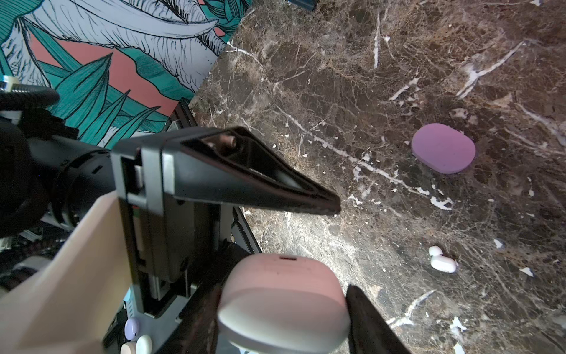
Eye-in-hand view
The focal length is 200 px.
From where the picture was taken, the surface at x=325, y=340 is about 8.5 cm away.
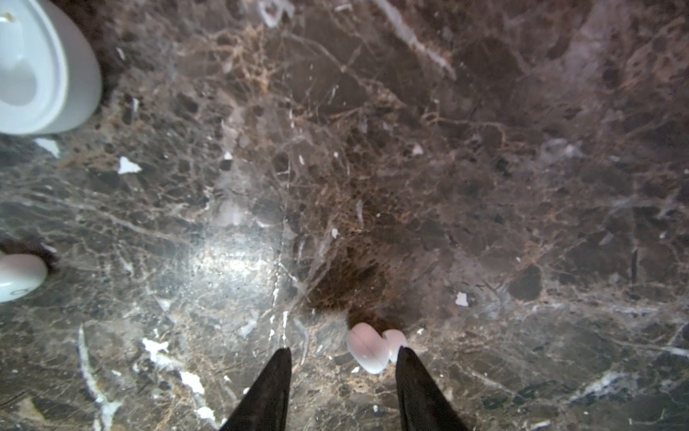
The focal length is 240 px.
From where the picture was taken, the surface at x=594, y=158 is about 9.6 cm away.
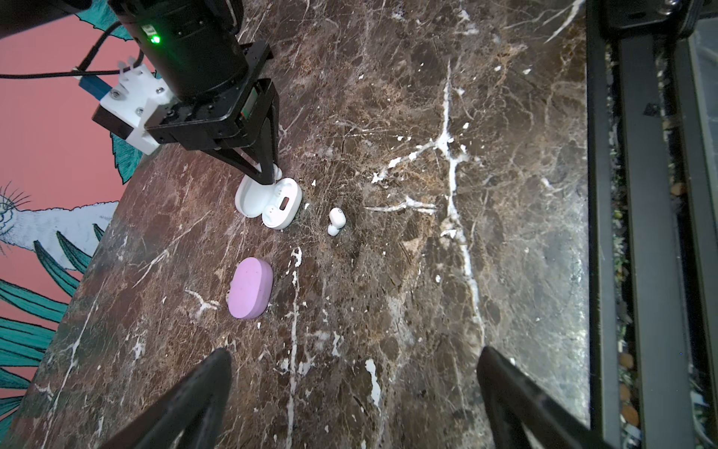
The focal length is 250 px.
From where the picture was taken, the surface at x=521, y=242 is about 20.0 cm away.
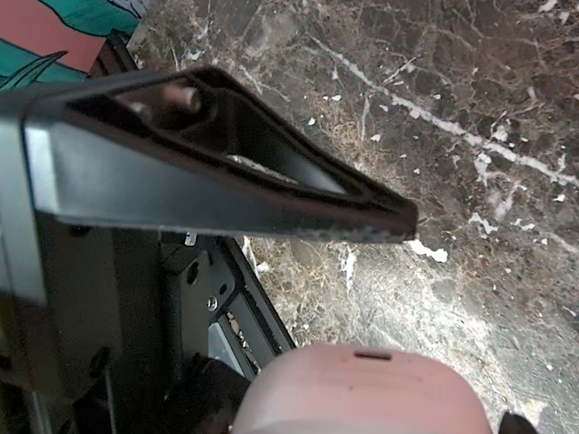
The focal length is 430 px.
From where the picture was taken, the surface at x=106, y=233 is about 11.8 cm away.
